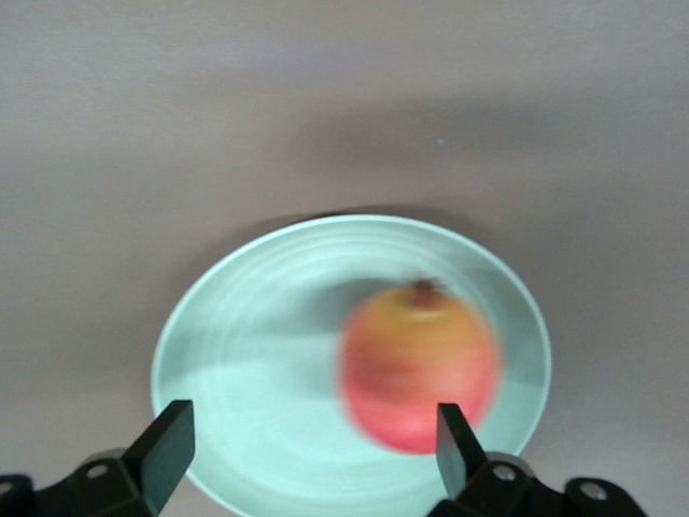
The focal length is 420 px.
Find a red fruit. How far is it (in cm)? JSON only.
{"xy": [420, 349], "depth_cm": 19.0}
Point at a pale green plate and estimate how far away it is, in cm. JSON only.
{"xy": [248, 349], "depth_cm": 24.4}
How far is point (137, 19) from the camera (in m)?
0.19
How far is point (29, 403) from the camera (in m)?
0.26
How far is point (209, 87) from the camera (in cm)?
19.9
